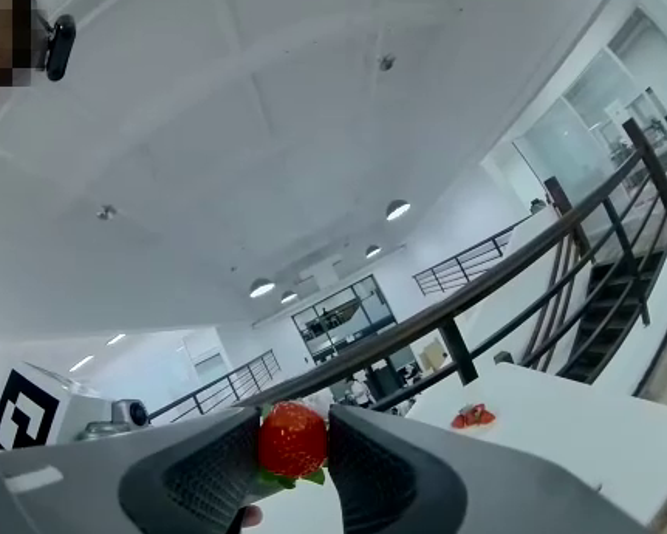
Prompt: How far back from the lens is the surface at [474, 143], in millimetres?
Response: Roughly 3545 millimetres.

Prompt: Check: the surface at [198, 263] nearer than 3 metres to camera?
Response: no

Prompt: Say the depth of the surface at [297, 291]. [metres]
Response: Close to 7.258 metres.

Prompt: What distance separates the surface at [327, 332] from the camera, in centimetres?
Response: The surface at [327, 332] sits about 774.6 centimetres away.

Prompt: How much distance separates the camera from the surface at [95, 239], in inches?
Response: I'd say 83.5 inches.

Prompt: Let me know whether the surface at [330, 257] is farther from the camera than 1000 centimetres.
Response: no

